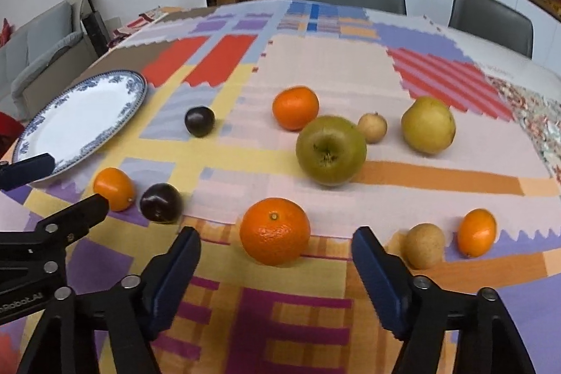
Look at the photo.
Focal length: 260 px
Which side of the green apple at (x=331, y=150), left or right, should a spoon go if it must sit between the green apple at (x=331, y=150) and the brown fruit at (x=425, y=245) in the picture? Right
Would the yellow pear at (x=429, y=125) appear on the right or left if this photo were shown mirrored? Left
Cropping steadily from the right border, which object starts losing pixels first: the mandarin at (x=274, y=231) or the brown fruit at (x=425, y=245)? The brown fruit
For an arm entering from the right edge of the camera's view, which of the mandarin at (x=274, y=231) or the small orange at (x=477, y=232) is first in line? The small orange
If the left half of the photo were blacked out, could you still see the yellow pear at (x=429, y=125)? Yes
Would the small orange at (x=477, y=232) be in the half of this photo touching the neighbouring image if the neighbour went on the right? Yes
